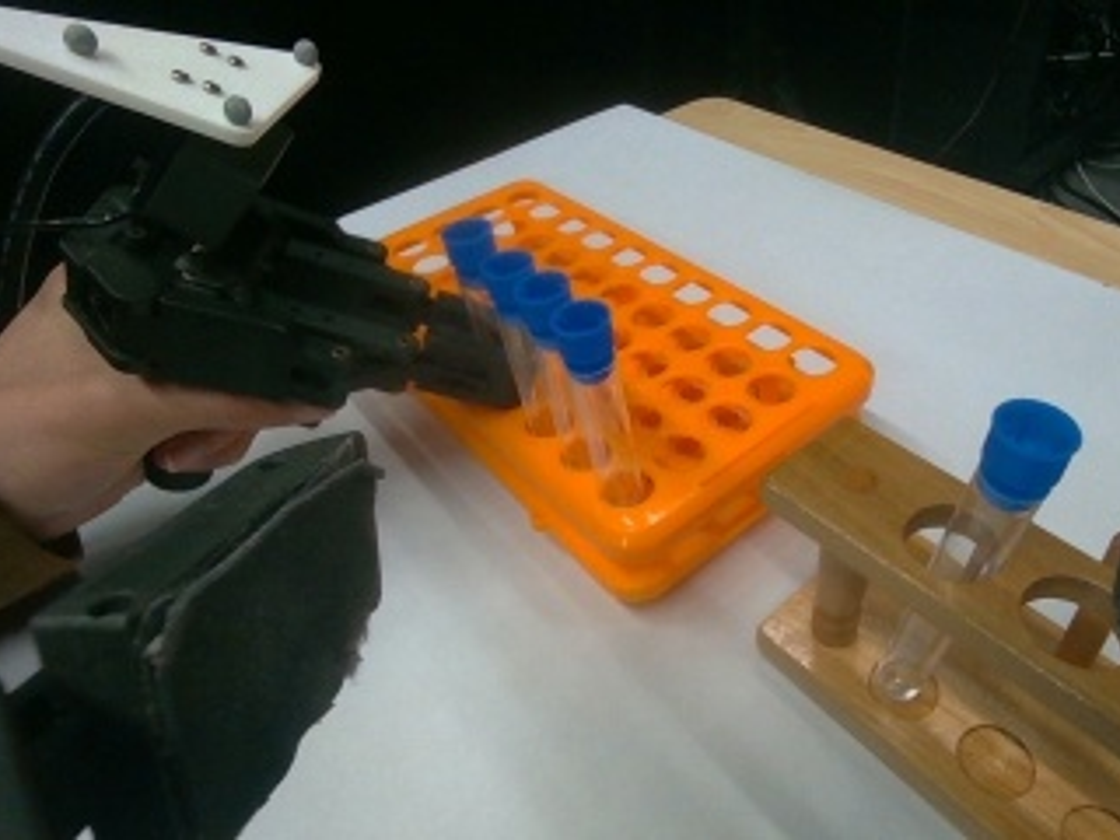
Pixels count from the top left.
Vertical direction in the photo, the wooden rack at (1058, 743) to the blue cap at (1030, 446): up.
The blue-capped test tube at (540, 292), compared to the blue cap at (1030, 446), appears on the left side in the image.
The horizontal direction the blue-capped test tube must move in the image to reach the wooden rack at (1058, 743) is right.
